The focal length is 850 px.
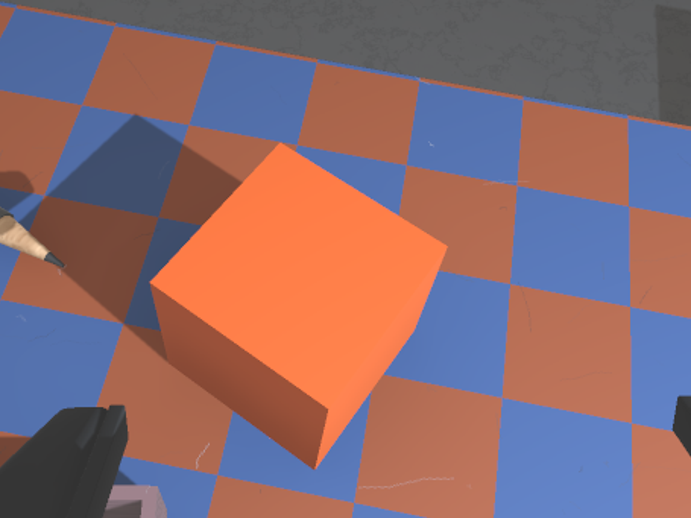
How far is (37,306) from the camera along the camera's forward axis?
0.798 ft

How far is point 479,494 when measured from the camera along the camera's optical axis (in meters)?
0.230

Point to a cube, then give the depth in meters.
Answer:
(295, 301), 0.196 meters

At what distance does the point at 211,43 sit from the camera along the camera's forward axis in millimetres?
296

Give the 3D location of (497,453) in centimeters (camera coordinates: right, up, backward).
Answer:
(4.1, -5.3, -23.5)

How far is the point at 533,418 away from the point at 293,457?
0.223 feet

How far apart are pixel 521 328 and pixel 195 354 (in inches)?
3.86

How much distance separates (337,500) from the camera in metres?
0.225

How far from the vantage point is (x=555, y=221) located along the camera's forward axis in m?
0.273

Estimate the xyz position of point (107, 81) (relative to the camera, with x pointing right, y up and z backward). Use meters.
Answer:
(-0.081, 0.060, -0.284)

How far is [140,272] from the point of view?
0.824 feet

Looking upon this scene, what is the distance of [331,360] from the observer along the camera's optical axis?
0.622 feet

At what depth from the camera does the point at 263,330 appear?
0.192 metres
